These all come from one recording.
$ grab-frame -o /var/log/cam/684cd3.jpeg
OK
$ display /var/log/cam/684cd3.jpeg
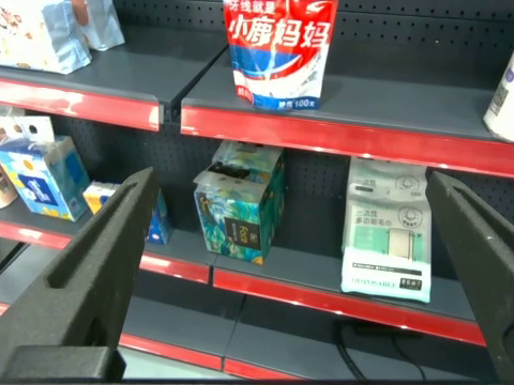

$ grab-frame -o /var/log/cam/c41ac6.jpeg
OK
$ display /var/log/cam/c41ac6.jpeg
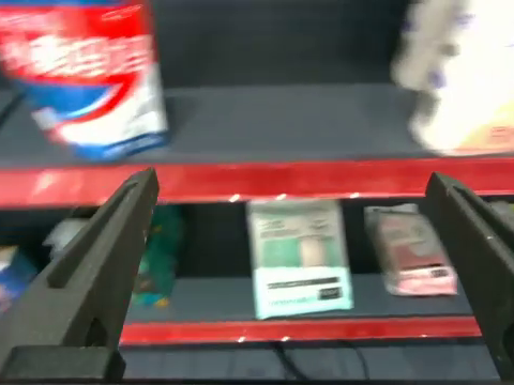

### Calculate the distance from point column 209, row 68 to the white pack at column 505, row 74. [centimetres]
32.8

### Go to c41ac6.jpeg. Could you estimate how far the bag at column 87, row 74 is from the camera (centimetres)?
30.3

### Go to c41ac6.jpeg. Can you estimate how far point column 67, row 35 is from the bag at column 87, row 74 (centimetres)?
3.2

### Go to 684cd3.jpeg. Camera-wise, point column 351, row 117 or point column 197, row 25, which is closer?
point column 351, row 117

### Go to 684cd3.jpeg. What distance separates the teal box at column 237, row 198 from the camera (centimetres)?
62.8

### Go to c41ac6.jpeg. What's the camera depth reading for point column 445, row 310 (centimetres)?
63.1

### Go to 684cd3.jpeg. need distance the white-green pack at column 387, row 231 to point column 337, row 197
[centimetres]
19.6

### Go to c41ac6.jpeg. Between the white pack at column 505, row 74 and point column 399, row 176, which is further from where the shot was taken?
point column 399, row 176

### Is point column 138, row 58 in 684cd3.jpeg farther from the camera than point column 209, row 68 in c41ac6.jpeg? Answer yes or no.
Yes.

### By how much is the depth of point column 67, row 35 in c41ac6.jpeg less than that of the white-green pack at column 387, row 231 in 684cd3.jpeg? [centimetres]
40.1

